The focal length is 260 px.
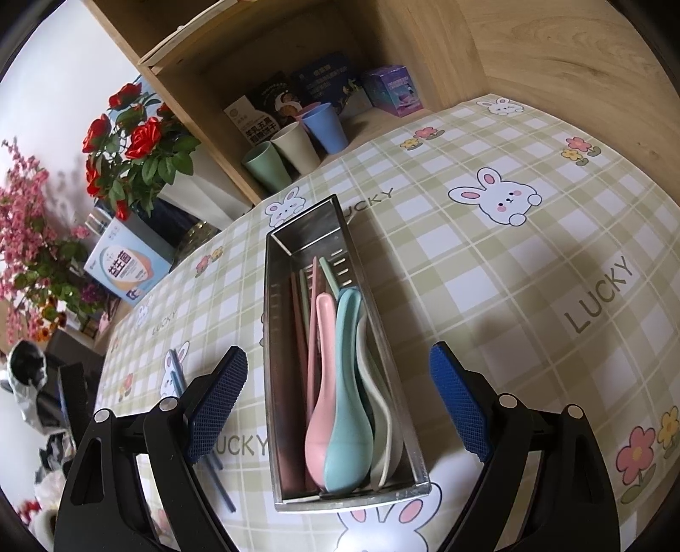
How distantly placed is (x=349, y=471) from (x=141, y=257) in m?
0.755

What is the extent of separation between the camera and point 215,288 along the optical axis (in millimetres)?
384

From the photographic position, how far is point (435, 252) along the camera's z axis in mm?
224

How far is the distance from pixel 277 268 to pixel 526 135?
38.1cm

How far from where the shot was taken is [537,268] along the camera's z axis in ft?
0.537

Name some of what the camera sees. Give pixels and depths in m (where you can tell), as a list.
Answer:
- teal spoon [347, 425]: 0.145 m
- cream spoon [383, 421]: 0.145 m
- wooden shelf [298, 51]
- pink spoon [321, 408]: 0.162 m

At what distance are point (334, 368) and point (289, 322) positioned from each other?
0.078m

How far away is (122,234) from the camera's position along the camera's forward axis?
0.530 metres

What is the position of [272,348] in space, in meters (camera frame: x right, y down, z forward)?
(-0.050, 0.053, 0.202)

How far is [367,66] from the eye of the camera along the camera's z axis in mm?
543

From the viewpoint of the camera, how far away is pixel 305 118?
45.4 centimetres

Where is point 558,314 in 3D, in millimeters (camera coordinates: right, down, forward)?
(161, 23, 137)

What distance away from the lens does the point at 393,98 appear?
0.459 m

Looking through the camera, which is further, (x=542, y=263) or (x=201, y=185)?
(x=201, y=185)

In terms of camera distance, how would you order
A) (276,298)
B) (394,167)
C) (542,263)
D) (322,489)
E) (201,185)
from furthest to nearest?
(201,185) > (394,167) > (276,298) > (542,263) > (322,489)

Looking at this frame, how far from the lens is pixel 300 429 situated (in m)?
0.173

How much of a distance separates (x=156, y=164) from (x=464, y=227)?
473mm

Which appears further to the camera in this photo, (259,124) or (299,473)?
(259,124)
